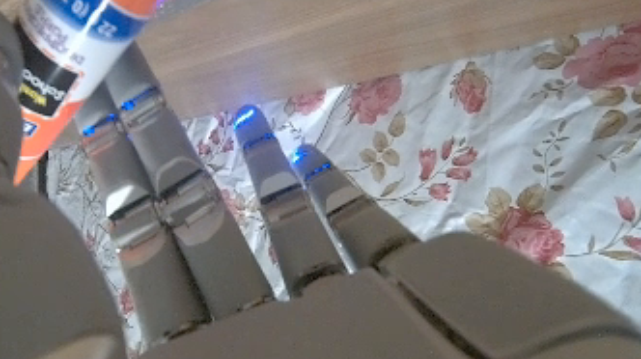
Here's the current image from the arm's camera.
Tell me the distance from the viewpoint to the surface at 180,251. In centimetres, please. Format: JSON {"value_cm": 10.5}
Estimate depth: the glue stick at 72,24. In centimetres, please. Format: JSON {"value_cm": 9.5}
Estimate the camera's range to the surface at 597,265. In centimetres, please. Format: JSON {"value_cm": 39.2}
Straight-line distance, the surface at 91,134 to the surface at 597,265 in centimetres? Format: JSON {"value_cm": 40.1}
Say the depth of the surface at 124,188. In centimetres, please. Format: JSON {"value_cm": 11.3}
